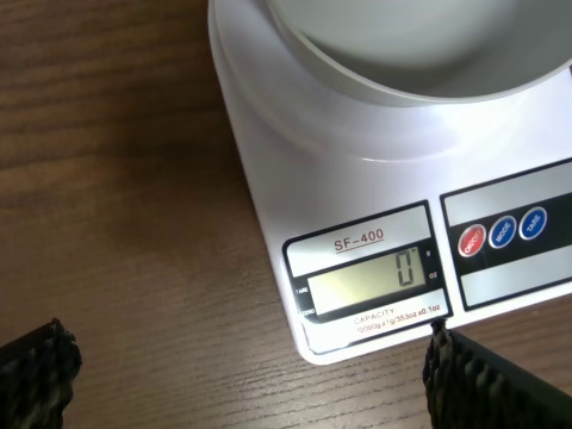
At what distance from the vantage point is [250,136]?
167 mm

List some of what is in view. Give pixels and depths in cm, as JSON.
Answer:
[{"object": "bowl", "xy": [430, 54], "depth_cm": 16.2}, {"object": "scale", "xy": [263, 179], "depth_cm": 16.8}]

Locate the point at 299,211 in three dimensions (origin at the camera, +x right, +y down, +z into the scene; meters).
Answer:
(0.005, -0.001, 0.169)

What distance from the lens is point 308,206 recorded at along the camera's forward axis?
170mm

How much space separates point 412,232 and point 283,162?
65 mm

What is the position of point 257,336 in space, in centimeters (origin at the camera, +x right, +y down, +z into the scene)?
(-1.4, 6.0, 18.9)

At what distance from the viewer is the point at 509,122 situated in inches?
7.01

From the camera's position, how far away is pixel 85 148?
182 millimetres

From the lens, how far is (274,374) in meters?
0.189

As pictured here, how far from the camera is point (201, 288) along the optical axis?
0.612 ft

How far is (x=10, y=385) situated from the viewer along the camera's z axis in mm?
71

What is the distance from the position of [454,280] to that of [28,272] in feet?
0.664

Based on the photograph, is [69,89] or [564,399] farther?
[69,89]

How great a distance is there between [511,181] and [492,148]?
17 mm

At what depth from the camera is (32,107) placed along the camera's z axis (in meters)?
0.180

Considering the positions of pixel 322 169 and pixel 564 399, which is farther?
pixel 322 169

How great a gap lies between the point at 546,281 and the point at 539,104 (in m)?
0.080
